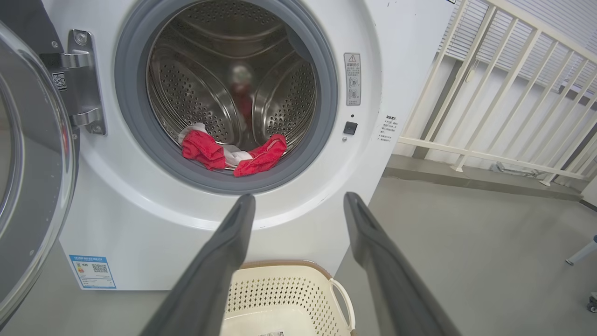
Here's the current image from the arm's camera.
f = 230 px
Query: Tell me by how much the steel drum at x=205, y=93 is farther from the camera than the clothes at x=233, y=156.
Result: 103 mm
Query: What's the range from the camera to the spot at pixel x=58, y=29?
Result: 252 mm
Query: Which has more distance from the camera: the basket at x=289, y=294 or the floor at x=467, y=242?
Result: the floor
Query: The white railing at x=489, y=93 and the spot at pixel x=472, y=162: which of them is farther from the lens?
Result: the spot at pixel x=472, y=162
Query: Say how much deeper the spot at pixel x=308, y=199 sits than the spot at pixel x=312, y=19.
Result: 155 mm
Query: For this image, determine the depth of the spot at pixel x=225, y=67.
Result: 555 mm
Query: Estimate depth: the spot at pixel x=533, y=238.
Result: 1024 mm
